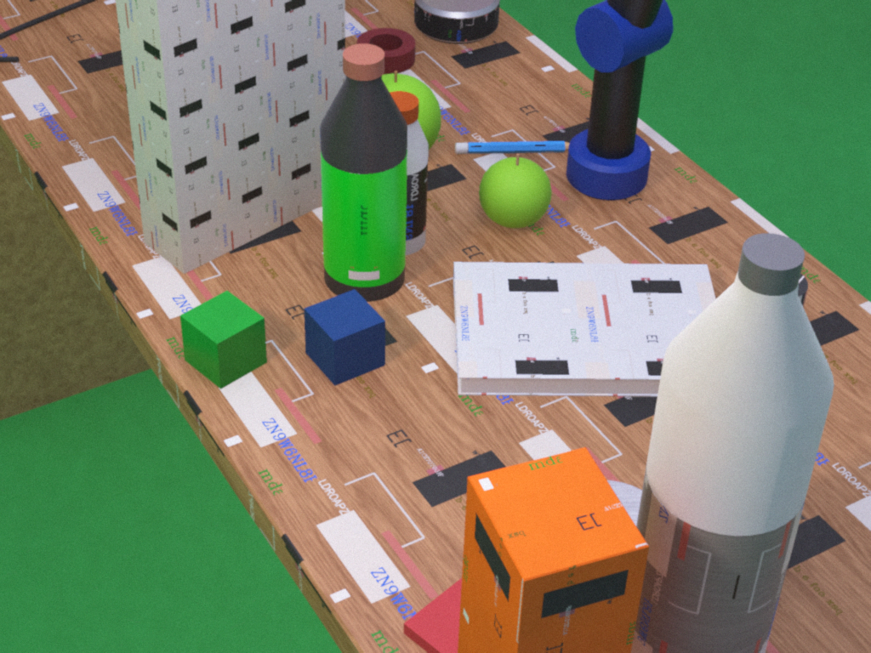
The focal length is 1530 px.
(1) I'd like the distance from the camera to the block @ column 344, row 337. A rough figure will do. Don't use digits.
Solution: One hundred ten centimetres
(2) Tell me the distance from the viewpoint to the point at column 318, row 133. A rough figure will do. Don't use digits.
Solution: One hundred twenty-five centimetres
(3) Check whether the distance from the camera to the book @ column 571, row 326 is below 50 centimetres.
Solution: No
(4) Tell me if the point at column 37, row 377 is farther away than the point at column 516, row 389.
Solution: Yes
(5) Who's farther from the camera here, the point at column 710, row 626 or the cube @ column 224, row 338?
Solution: The cube @ column 224, row 338
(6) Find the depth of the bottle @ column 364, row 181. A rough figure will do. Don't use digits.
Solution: One hundred thirteen centimetres
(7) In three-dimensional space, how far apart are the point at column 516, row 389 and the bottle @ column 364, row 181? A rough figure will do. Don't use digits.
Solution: Nineteen centimetres
